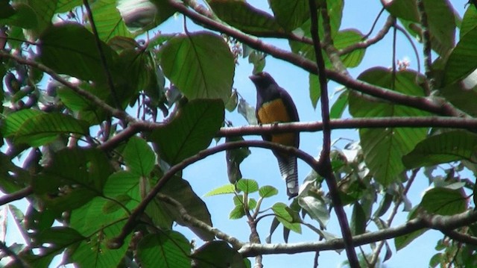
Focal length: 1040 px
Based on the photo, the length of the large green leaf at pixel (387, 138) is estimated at 22 cm.
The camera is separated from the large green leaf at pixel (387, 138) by 195 cm.
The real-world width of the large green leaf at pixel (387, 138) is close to 14 cm.
